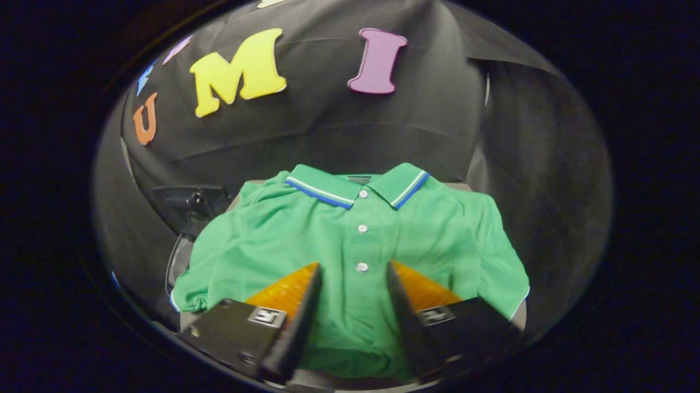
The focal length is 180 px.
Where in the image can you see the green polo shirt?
[284,234]

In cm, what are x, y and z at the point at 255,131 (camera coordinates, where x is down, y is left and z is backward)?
(-25.1, 33.0, -47.4)

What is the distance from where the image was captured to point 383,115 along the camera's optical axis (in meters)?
0.477

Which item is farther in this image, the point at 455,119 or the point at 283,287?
the point at 455,119

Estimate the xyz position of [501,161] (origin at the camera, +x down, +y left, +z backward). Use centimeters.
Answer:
(-12.7, -44.2, -37.8)

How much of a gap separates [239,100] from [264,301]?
2.006 feet

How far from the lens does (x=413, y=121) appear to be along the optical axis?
1.563ft

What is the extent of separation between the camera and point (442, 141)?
1.607 feet

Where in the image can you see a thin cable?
[166,275]

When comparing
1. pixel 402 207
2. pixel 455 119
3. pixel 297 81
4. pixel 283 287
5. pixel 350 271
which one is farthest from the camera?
pixel 455 119

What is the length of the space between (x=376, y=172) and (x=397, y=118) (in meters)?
0.231

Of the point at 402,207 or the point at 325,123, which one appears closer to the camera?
the point at 402,207

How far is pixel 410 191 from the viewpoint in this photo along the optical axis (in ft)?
0.579

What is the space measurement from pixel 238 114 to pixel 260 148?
0.168m

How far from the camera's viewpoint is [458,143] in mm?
479

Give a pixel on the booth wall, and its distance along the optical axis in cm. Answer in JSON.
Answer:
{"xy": [328, 131], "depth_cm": 50.7}

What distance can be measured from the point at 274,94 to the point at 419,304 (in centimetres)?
59.4

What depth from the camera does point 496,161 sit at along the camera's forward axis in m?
0.398

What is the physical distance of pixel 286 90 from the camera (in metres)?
0.391

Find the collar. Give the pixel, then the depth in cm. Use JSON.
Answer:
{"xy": [322, 188], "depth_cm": 18.4}

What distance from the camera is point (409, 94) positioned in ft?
1.354
